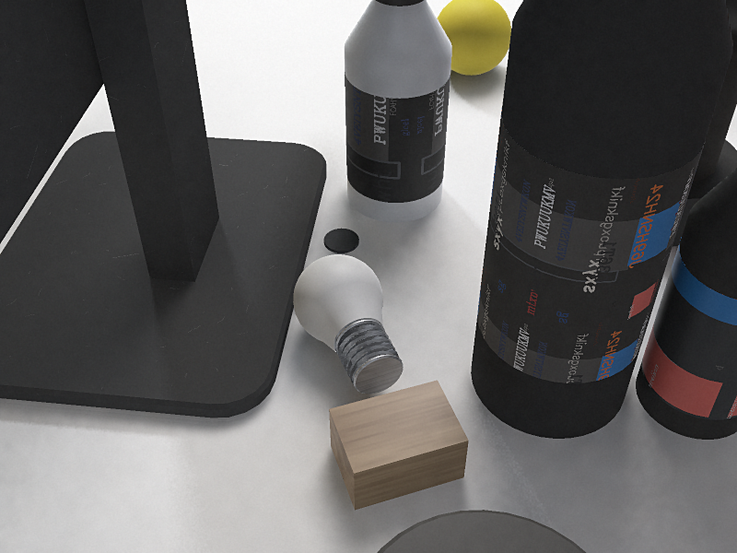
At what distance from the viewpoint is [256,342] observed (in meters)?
0.438

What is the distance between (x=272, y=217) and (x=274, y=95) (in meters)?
0.152

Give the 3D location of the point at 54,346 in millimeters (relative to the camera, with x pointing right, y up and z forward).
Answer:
(-157, -35, 436)

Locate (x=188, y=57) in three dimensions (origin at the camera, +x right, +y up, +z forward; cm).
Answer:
(-8.9, 10.8, 42.8)

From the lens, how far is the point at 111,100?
39.6cm

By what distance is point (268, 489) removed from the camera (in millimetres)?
387

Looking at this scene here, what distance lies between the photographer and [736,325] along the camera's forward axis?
0.355 meters

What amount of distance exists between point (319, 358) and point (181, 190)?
10.9cm

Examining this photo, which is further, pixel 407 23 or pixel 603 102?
pixel 407 23

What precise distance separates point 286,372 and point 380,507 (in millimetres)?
89

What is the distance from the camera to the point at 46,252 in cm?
48.8

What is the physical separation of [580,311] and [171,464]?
0.637ft

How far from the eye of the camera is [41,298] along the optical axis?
46.1 cm

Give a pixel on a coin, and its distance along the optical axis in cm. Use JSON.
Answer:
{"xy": [341, 241], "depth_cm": 50.7}

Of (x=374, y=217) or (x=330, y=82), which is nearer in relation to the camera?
(x=374, y=217)

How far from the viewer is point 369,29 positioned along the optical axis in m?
0.455

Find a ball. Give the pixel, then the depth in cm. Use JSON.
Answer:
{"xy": [475, 34], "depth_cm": 60.5}

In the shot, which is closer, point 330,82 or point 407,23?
point 407,23

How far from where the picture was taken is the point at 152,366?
1.398ft
